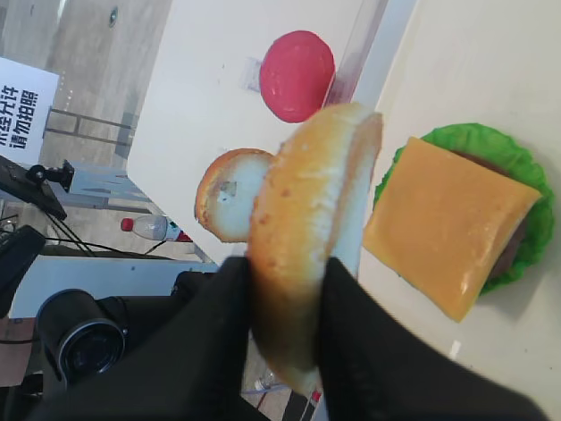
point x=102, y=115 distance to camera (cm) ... 342
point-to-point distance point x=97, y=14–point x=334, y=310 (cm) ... 427
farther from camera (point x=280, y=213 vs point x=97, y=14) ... point x=97, y=14
